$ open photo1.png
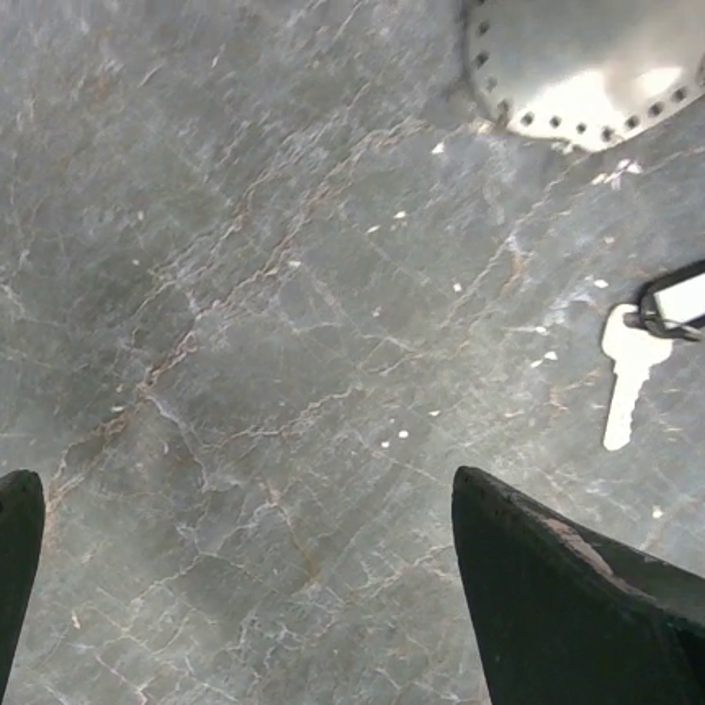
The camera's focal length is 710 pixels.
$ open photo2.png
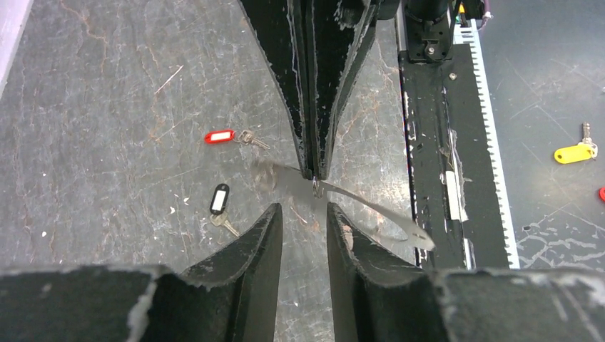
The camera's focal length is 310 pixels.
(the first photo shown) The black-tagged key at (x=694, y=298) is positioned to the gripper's right.
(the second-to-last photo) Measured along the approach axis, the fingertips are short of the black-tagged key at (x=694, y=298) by 11 centimetres.
